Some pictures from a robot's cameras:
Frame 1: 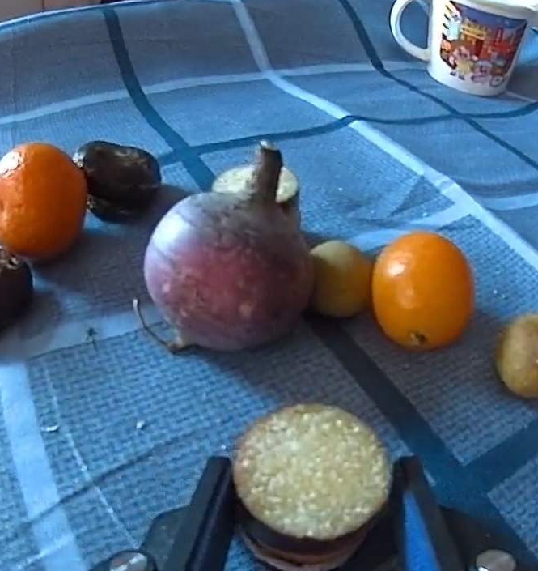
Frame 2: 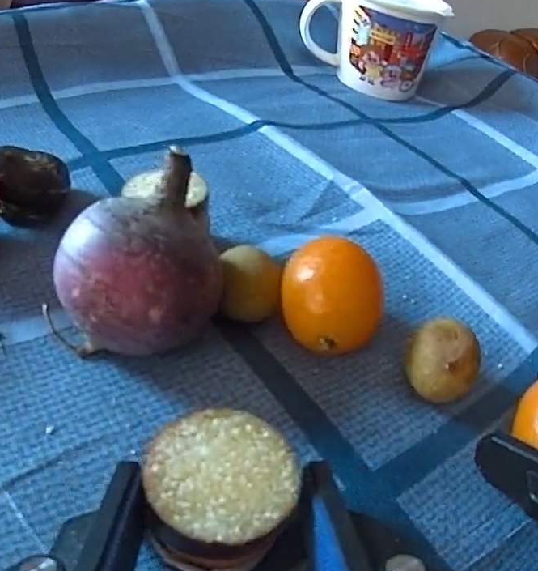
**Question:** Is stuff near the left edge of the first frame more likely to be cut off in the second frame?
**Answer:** yes

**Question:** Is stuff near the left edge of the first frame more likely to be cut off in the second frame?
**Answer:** yes

